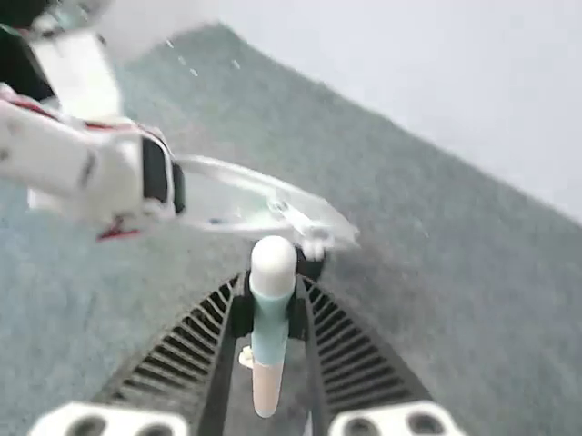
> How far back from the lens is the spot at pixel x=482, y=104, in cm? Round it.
Estimated at 43 centimeters.
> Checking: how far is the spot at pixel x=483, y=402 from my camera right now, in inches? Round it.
13 inches.
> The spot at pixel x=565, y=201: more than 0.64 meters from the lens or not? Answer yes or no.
No.
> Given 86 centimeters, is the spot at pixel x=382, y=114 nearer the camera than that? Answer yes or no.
Yes.
